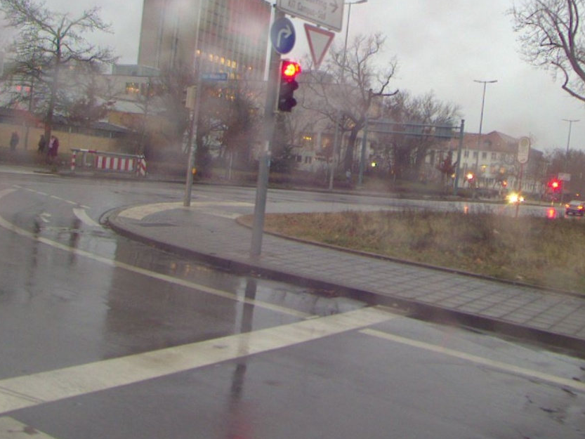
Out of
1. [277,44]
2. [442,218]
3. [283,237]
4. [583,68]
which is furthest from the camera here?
[583,68]

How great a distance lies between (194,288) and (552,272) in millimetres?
6332

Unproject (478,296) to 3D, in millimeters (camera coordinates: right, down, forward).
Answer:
(2655, 1055, 9792)

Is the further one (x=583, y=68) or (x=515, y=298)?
(x=583, y=68)

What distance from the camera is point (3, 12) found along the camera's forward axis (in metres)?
51.9

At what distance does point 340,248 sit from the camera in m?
13.1

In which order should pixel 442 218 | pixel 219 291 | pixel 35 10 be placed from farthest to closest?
pixel 35 10 > pixel 442 218 > pixel 219 291

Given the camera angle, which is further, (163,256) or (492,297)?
(163,256)

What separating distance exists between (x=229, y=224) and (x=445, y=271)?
5.58 metres

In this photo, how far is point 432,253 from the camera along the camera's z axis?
13.5 metres

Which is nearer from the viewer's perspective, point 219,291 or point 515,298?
point 219,291

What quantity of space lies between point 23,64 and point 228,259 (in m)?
49.9

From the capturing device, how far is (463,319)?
867 centimetres

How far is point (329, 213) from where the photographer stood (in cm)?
1982

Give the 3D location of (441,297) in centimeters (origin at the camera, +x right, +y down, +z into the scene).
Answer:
(208, 103, 959)

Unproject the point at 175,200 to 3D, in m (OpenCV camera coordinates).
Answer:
(-3.36, -0.55, 20.31)

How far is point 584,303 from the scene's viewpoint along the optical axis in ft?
33.2

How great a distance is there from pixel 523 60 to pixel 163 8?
17420 mm

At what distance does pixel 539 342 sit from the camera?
8080mm

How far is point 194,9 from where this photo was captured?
11.3 m

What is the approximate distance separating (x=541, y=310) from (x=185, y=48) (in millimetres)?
6765

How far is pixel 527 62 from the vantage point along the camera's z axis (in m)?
25.8

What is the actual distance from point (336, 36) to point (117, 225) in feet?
18.3
